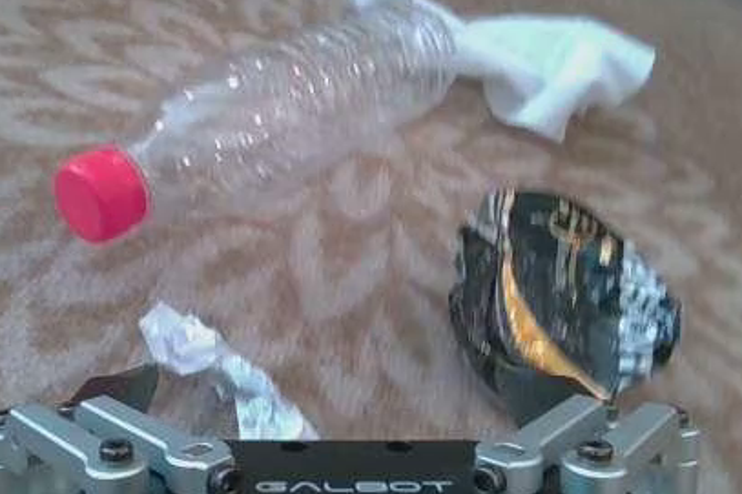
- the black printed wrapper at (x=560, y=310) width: 3.2 in
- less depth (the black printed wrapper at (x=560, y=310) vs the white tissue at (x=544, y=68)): The black printed wrapper
